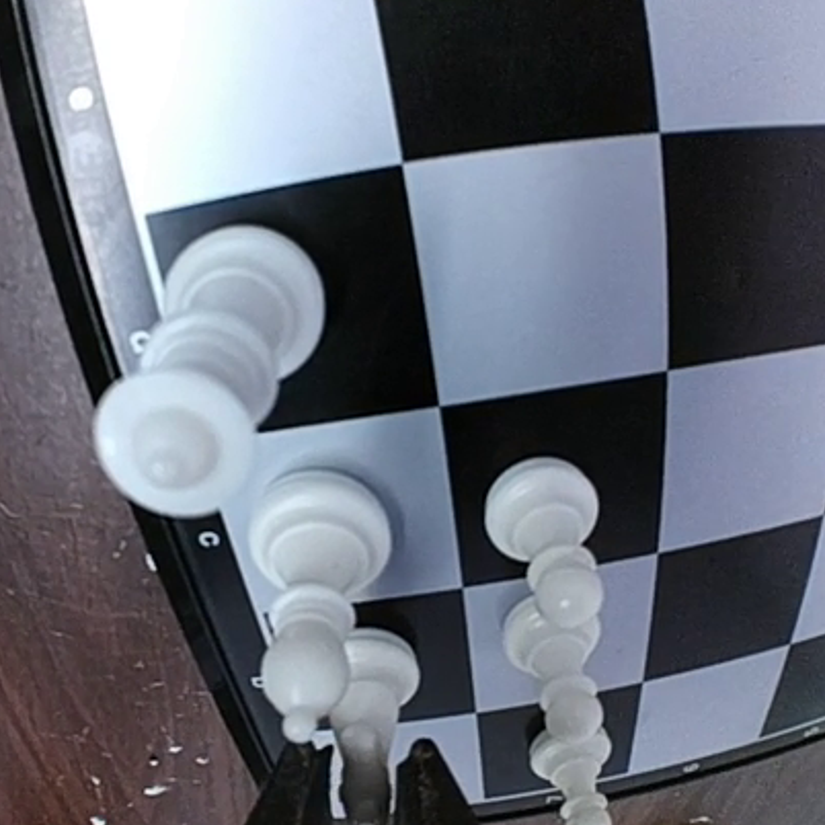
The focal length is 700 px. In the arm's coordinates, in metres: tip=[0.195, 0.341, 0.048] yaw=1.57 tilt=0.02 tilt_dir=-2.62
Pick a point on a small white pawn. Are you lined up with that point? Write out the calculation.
Small white pawn: pixel (321, 532)
Where the gripper would land: (362, 768)
Gap right in the image ≈ -0.005 m
Gap up in the image ≈ 0.036 m
Image right, in the arm's axes = (cos(yaw), sin(yaw)) = (cos(1.57), sin(1.57)) = (0.001, 1.000)
Image up, in the arm's axes = (-sin(yaw), cos(yaw)) = (-1.000, 0.001)
Move = gap right × image right + gap up × image up = -0.005 × (0.001, 1.000) + 0.036 × (-1.000, 0.001) = (-0.036, -0.005) m
Target = tip + move = (0.195, 0.341) + (-0.036, -0.005) = (0.159, 0.336) m
Length of the move = √((-0.036)² + (-0.005)²) = 0.036 m
Lined up (within 0.02 m)? 0.036 ≥ 0.02, so no
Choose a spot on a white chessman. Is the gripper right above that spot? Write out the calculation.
White chessman: pixel (239, 329)
Where the gripper would land: (362, 768)
Gap right in the image ≈ -0.010 m
Gap up in the image ≈ 0.069 m
Image right, in the arm's axes = (cos(yaw), sin(yaw)) = (cos(1.57), sin(1.57)) = (0.001, 1.000)
Image up, in the arm's axes = (-sin(yaw), cos(yaw)) = (-1.000, 0.001)
Move = gap right × image right + gap up × image up = -0.010 × (0.001, 1.000) + 0.069 × (-1.000, 0.001) = (-0.069, -0.010) m
Target = tip + move = (0.195, 0.341) + (-0.069, -0.010) = (0.126, 0.331) m
Length of the move = √((-0.069)² + (-0.010)²) = 0.070 m
Lined up (within 0.02 m)? 0.070 ≥ 0.02, so no
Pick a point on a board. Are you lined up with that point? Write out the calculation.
Board: pixel (635, 179)
Where the gripper would land: (362, 768)
Gap right in the image ≈ 0.034 m
Gap up in the image ≈ 0.080 m
Image right, in the arm's axes = (cos(yaw), sin(yaw)) = (cos(1.57), sin(1.57)) = (0.001, 1.000)
Image up, in the arm's axes = (-sin(yaw), cos(yaw)) = (-1.000, 0.001)
Move = gap right × image right + gap up × image up = 0.034 × (0.001, 1.000) + 0.080 × (-1.000, 0.001) = (-0.080, 0.034) m
Target = tip + move = (0.195, 0.341) + (-0.080, 0.034) = (0.115, 0.375) m
Length of the move = √((-0.080)² + 0.034²) = 0.087 m
Lined up (within 0.02 m)? 0.087 ≥ 0.02, so no
